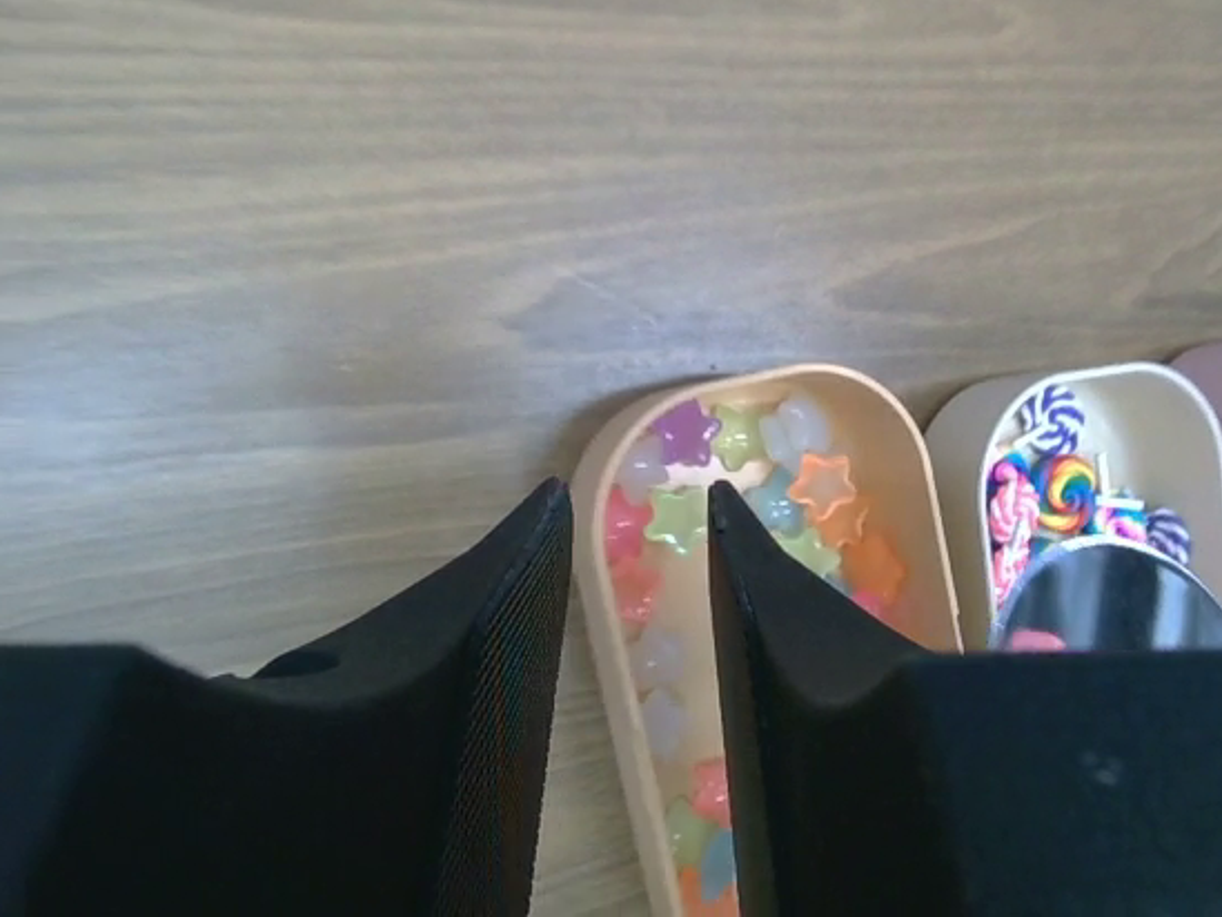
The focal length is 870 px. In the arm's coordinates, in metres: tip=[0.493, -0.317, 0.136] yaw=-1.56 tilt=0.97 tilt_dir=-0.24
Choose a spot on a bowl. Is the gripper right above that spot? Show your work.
Bowl: at (648, 604)
Spot straight below the gripper: (516, 476)
Error right in the picture ≈ 0.039 m
Error up in the picture ≈ -0.038 m
Picture right, in the arm's axes = (cos(yaw), sin(yaw)) = (cos(-1.56), sin(-1.56)) = (0.011, -1.000)
Picture up, in the arm's axes = (-sin(yaw), cos(yaw)) = (1.000, 0.011)
Move = error right × picture right + error up × picture up = 0.039 × (0.011, -1.000) + (-0.038) × (1.000, 0.011) = (-0.038, -0.039) m
Target = tip + move = (0.493, -0.317) + (-0.038, -0.039) = (0.455, -0.356) m
Length of the move = √((-0.038)² + (-0.039)²) = 0.054 m
Lined up (within 0.02 m)? 0.054 ≥ 0.02, so no
